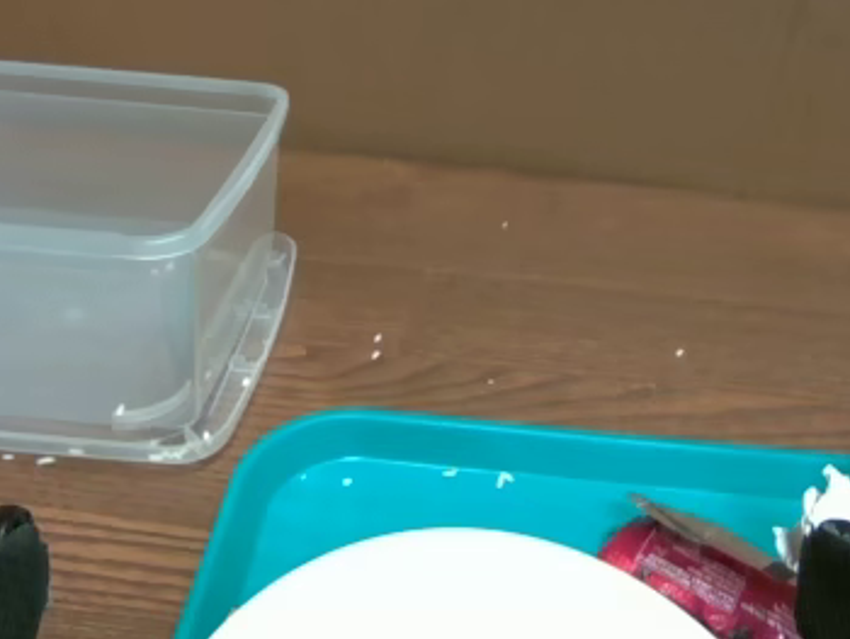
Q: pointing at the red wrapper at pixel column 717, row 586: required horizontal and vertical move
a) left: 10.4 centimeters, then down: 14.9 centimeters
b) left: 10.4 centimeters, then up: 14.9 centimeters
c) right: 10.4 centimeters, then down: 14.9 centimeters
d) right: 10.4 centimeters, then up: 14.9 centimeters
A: c) right: 10.4 centimeters, then down: 14.9 centimeters
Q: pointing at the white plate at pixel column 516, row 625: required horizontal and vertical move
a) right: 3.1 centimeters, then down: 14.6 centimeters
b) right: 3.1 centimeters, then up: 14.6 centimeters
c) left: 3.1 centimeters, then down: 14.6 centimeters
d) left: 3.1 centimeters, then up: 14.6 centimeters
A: a) right: 3.1 centimeters, then down: 14.6 centimeters
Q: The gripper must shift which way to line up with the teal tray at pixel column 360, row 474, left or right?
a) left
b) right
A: a) left
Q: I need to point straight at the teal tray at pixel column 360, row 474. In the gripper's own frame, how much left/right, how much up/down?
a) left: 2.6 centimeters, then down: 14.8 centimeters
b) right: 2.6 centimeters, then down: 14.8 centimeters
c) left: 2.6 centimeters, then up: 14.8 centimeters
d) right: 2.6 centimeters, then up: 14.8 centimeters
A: a) left: 2.6 centimeters, then down: 14.8 centimeters
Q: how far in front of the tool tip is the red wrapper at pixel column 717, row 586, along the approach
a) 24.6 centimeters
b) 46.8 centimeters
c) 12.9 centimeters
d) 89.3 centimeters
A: c) 12.9 centimeters
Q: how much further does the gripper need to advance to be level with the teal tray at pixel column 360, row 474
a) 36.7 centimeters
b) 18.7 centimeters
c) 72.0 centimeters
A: b) 18.7 centimeters
